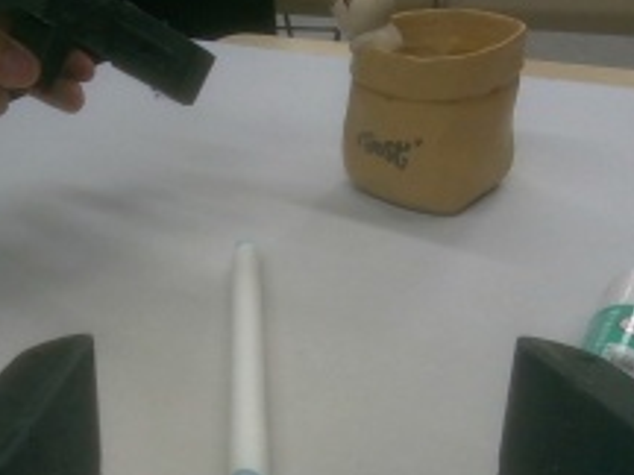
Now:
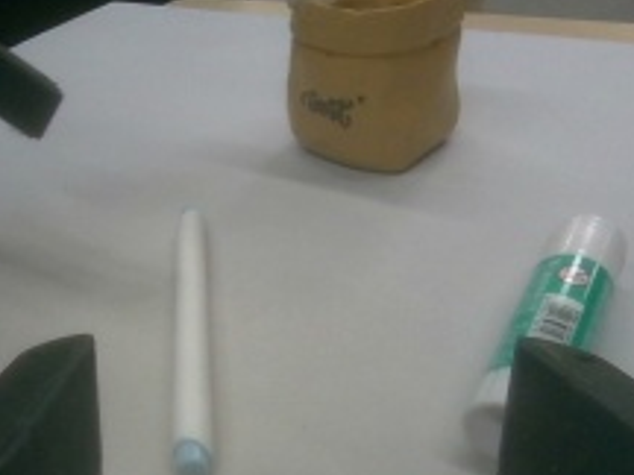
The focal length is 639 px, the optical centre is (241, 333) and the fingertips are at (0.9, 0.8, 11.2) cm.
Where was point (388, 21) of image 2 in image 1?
[449, 69]
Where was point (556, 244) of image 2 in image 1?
[615, 294]
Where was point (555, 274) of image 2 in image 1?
[616, 324]
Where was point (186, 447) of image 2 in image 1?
out of view
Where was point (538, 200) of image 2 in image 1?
[593, 247]
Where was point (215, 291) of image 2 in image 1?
[271, 324]
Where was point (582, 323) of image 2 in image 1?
out of view
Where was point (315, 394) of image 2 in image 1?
[370, 430]
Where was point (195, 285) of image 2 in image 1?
[250, 318]
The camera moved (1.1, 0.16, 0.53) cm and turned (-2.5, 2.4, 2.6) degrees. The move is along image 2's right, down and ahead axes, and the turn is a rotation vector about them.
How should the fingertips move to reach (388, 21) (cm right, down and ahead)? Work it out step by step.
Same point in image 1: (449, 69)
Lens distortion: small
Corrected for the turn = (449, 69) rotated by (2.5, -2.4, -2.6) degrees = (411, 31)
Parallax in x = 411 - 388 = 23 px
Pixels from centre = 411 - 241 = 170 px
Depth = (focal length * move right - pixels from centre * move ahead) / parallax = (639 * 1.1 - 170 * 0.53) / 23 = (702.9 - 90.1) / 23 = 612.8 / 23 = 26.6 cm
Right of the camera = (x - centre x) * depth / focal length = (388 - 241) * 26.6 / 639 = 6.1 cm
Down from the camera = (y - centre y) * depth / focal length = (21 - 333) * 26.6 / 639 = -13.0 cm
Offset = (right, down, depth) - fingertips = (6.1, -13.0, 26.6) - (0.9, 0.8, 11.2) = (5.2, -13.8, 15.4) cm
Would the fingertips close on that exact spot? no
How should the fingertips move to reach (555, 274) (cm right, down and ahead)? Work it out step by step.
Same point in image 1: (616, 324)
Lens distortion: small
Corrected for the turn = (616, 324) rotated by (2.5, -2.4, -2.6) degrees = (580, 281)
Parallax in x = 580 - 555 = 25 px
Pixels from centre = 580 - 241 = 339 px
Depth = (focal length * move right - pixels from centre * move ahead) / parallax = (639 * 1.1 - 339 * 0.53) / 25 = (702.9 - 179.67) / 25 = 523.23 / 25 = 20.9 cm
Right of the camera = (x - centre x) * depth / focal length = (555 - 241) * 20.9 / 639 = 10.3 cm
Down from the camera = (y - centre y) * depth / focal length = (274 - 333) * 20.9 / 639 = -1.9 cm
Offset = (right, down, depth) - fingertips = (10.3, -1.9, 20.9) - (0.9, 0.8, 11.2) = (9.4, -2.7, 9.7) cm
Would the fingertips close on that exact spot? no
